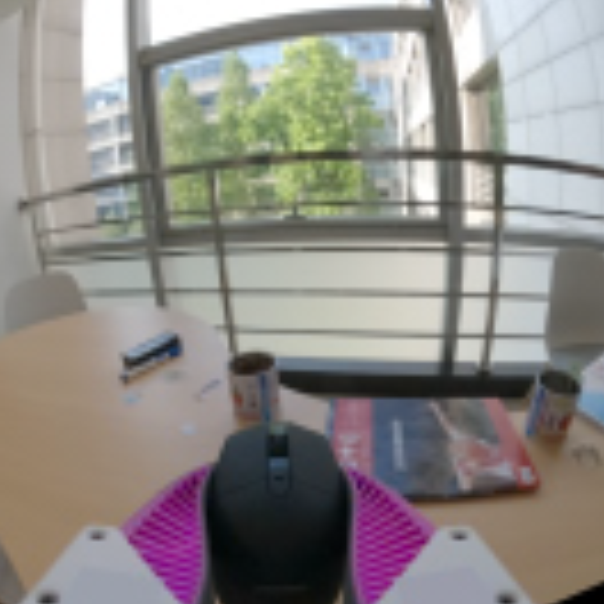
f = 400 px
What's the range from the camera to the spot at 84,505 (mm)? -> Approximately 402 millimetres.
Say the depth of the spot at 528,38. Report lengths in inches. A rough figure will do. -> I'd estimate 53 inches.
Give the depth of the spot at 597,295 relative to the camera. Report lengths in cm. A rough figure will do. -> Roughly 120 centimetres from the viewpoint.
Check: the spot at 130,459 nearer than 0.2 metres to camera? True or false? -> False.
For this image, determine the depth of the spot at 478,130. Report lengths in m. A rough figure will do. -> Estimated at 1.58 metres.
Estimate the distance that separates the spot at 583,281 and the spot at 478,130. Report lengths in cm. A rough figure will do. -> Roughly 82 centimetres.
